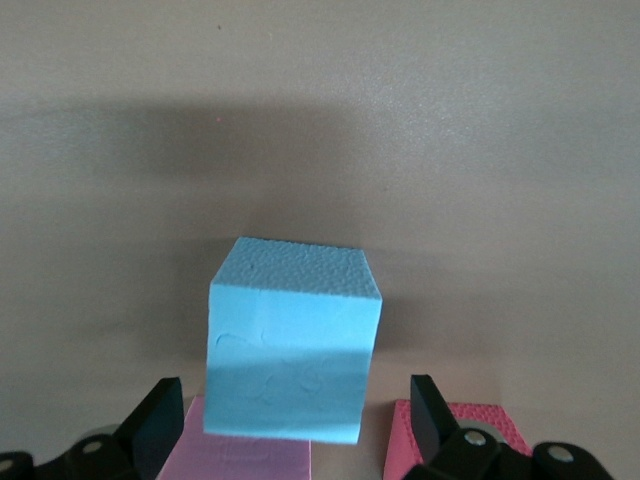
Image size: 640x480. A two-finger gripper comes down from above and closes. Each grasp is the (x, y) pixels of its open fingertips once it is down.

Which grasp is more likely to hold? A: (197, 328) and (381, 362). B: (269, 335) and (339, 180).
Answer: A

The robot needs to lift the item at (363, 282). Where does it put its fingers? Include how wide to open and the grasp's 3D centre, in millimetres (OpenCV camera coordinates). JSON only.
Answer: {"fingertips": [[197, 318], [385, 338]], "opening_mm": 81, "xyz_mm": [-13, 38, 167]}

